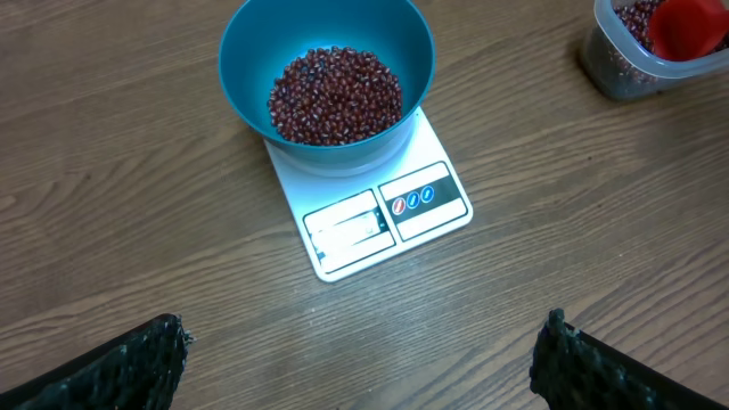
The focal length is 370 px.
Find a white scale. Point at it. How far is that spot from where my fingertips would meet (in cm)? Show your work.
Where the fingertips would meet: at (361, 337), depth ≈ 9.5 cm
White scale: at (376, 206), depth ≈ 33.1 cm
Forward = object depth - fingertip depth = 33.1 - 9.5 = 23.6 cm
Right of the fingertips ≈ 1.1 cm
Down from the fingertips ≈ -3.3 cm
Total distance = √(forward² + right² + down²) = √(23.6² + 1.1² + (-3.3)²) = 23.9 cm
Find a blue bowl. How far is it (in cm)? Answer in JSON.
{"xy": [277, 29], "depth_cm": 32.9}
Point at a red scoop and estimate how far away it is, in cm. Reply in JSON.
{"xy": [689, 22], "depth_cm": 34.9}
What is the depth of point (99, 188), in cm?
35.3
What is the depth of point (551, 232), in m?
0.346
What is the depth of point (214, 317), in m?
0.317
